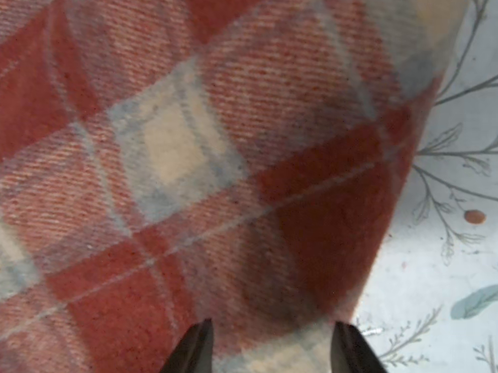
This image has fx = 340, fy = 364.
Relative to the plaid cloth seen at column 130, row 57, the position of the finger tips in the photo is lower.
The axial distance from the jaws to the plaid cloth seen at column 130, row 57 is 5.7 cm.
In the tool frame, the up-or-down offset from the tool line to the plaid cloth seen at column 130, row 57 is 6.4 cm up.
